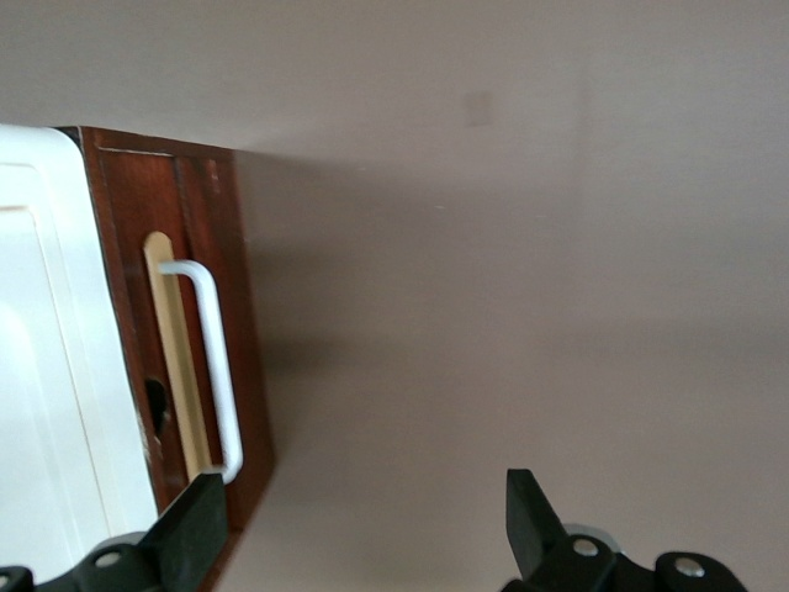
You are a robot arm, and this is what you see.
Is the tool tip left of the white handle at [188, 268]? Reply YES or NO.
NO
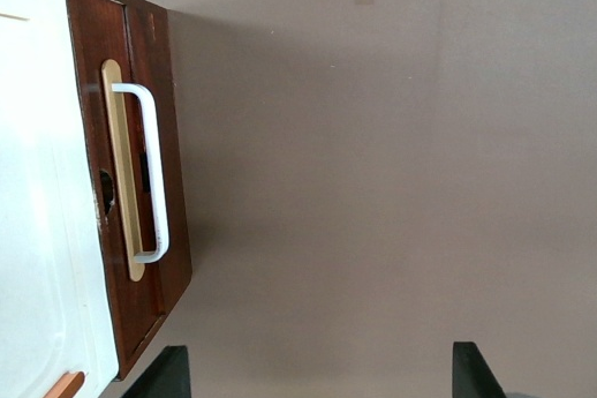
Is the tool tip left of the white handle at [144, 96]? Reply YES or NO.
NO
